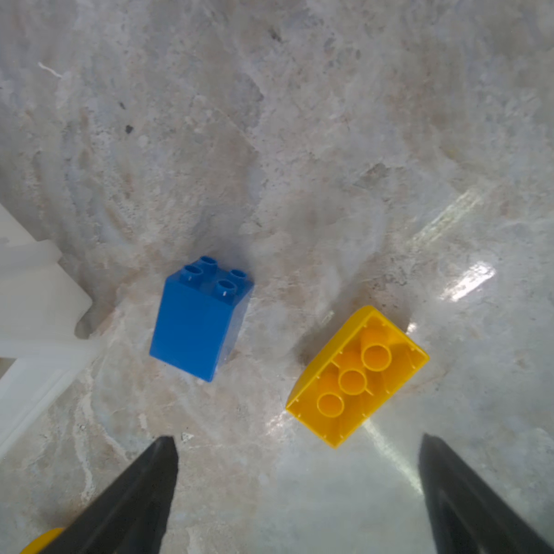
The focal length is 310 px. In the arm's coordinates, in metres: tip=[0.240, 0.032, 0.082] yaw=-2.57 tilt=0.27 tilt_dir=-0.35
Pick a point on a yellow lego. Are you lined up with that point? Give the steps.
Yellow lego: pixel (369, 360)
Going straight down, the gripper lands at: (325, 363)
Gap right in the image ≈ 0.019 m
Gap up in the image ≈ 0.004 m
Image right, in the arm's axes = (cos(yaw), sin(yaw)) = (cos(-2.57), sin(-2.57)) = (-0.841, -0.541)
Image up, in the arm's axes = (-sin(yaw), cos(yaw)) = (0.541, -0.841)
Move = gap right × image right + gap up × image up = 0.019 × (-0.841, -0.541) + 0.004 × (0.541, -0.841) = (-0.014, -0.014) m
Target = tip + move = (0.240, 0.032) + (-0.014, -0.014) = (0.226, 0.018) m
Length of the move = √((-0.014)² + (-0.014)²) = 0.01980 m
Lined up (within 0.02 m)? 0.01980 < 0.02, so yes
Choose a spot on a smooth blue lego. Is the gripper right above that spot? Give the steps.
Smooth blue lego: pixel (206, 295)
Going straight down, the gripper lands at: (325, 363)
Gap right in the image ≈ -0.050 m
Gap up in the image ≈ 0.032 m
Image right, in the arm's axes = (cos(yaw), sin(yaw)) = (cos(-2.57), sin(-2.57)) = (-0.841, -0.541)
Image up, in the arm's axes = (-sin(yaw), cos(yaw)) = (0.541, -0.841)
Move = gap right × image right + gap up × image up = -0.050 × (-0.841, -0.541) + 0.032 × (0.541, -0.841) = (0.059, 0.000) m
Target = tip + move = (0.240, 0.032) + (0.059, 0.000) = (0.299, 0.032) m
Length of the move = √(0.059² + 0.000²) = 0.059 m
Lined up (within 0.02 m)? 0.059 ≥ 0.02, so no
